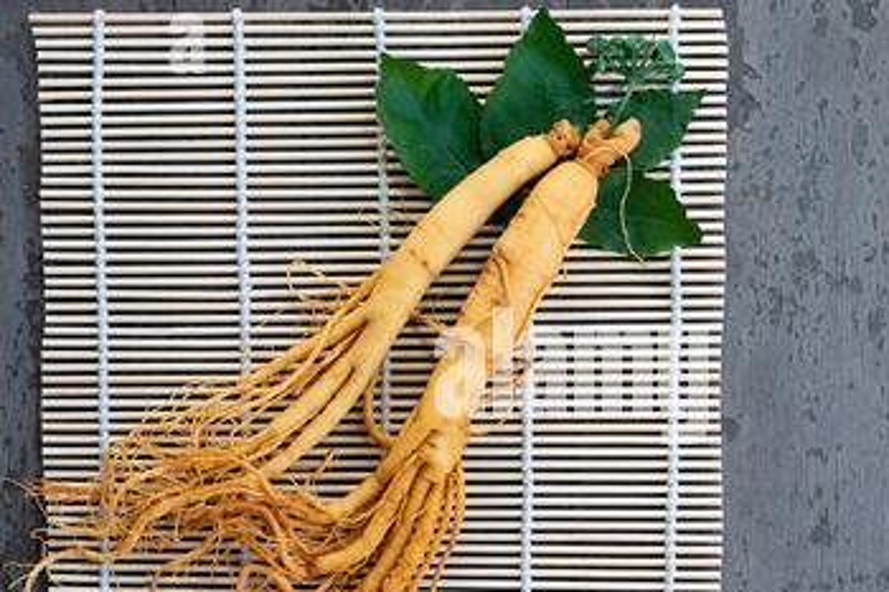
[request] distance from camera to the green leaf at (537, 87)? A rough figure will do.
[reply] 68 centimetres
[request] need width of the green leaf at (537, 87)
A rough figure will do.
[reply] 4 centimetres
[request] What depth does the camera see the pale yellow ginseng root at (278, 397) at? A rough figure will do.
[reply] 69 centimetres
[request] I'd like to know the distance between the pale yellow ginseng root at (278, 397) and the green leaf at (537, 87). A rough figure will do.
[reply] 14 centimetres
